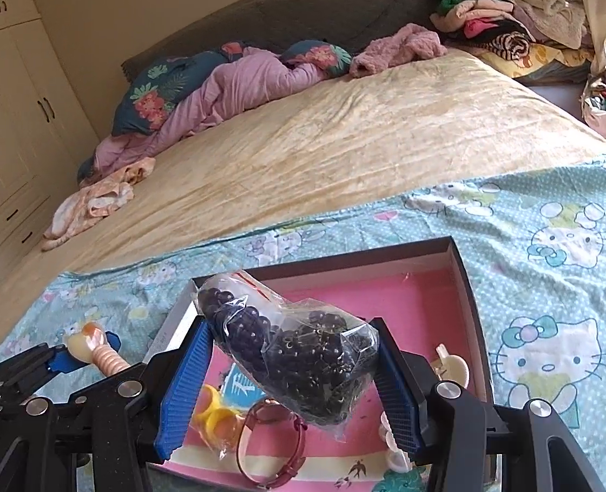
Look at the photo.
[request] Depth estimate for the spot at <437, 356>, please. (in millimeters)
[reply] 240
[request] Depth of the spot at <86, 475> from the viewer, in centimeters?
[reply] 22.6
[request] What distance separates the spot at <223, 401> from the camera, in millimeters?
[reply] 266
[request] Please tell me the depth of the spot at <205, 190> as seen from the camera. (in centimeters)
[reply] 74.7
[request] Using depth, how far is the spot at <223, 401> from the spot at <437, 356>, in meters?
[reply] 0.187
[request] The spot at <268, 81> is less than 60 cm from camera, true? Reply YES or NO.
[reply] NO
